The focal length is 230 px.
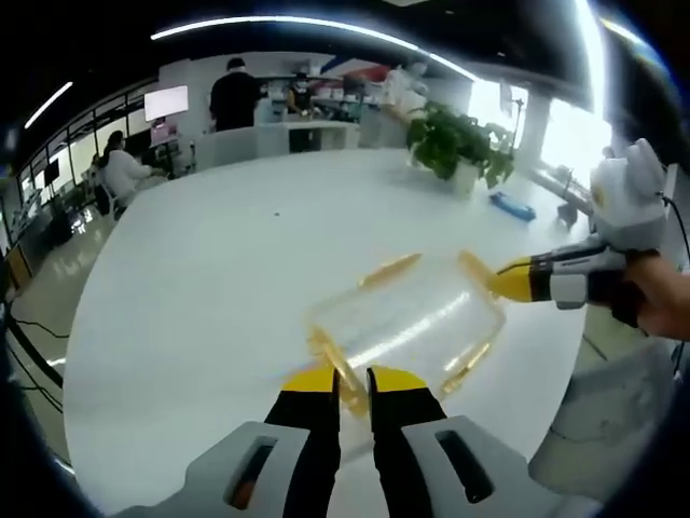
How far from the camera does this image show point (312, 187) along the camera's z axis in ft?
2.17

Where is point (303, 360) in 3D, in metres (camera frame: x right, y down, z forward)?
(-0.053, 0.109, 0.230)

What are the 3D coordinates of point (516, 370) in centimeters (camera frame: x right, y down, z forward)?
(21.3, 14.1, 21.3)

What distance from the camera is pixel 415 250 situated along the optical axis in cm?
41.4

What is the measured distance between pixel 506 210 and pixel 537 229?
133 millimetres

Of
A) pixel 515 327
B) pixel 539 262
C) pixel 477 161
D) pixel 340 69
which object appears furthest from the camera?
pixel 340 69

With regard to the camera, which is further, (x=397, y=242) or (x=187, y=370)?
(x=397, y=242)

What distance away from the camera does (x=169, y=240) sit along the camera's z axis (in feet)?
1.33

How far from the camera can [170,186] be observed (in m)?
0.74

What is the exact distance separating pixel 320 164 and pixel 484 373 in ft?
3.03

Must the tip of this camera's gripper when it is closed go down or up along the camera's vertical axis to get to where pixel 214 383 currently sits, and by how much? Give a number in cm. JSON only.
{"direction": "down", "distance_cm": 8.2}

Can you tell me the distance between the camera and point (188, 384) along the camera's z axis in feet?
0.59

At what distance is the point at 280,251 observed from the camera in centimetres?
38.7

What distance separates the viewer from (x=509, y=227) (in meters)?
0.55

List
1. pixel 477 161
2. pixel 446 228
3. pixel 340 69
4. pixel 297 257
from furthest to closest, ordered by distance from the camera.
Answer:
pixel 340 69, pixel 477 161, pixel 446 228, pixel 297 257

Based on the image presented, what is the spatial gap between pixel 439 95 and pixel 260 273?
554.6 centimetres

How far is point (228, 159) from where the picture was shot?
32.65 inches

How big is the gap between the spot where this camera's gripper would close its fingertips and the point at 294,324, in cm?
16.2

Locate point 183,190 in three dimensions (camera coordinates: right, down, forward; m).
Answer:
(-0.645, -0.272, 0.676)

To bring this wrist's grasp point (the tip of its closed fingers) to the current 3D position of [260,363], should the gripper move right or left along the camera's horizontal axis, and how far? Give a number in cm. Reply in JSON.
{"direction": "left", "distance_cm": 9.8}

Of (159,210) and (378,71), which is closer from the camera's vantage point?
(159,210)

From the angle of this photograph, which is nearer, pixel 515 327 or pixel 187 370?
pixel 187 370

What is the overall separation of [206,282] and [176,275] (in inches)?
3.09

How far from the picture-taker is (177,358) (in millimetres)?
201

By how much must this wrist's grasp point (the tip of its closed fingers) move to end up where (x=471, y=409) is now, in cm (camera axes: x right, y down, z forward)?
(13.0, 10.7, 5.7)

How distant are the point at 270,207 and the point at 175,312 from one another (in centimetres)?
35.1

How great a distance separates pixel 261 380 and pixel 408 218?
454mm
